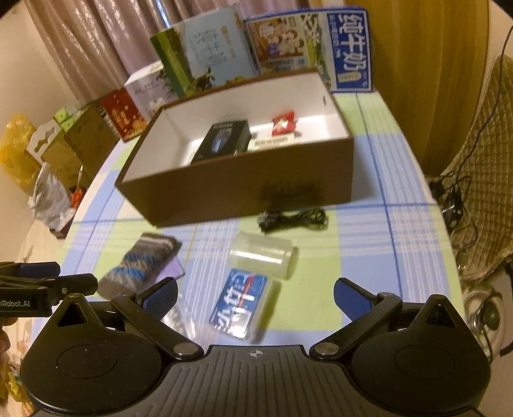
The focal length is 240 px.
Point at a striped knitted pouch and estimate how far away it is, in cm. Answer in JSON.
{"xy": [141, 266], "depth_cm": 31.8}
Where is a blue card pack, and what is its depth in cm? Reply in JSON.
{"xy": [239, 305], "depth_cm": 26.3}
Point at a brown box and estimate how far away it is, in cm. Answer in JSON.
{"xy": [244, 199], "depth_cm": 33.6}
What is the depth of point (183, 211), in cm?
36.1
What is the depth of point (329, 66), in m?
0.46
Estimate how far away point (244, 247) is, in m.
0.31
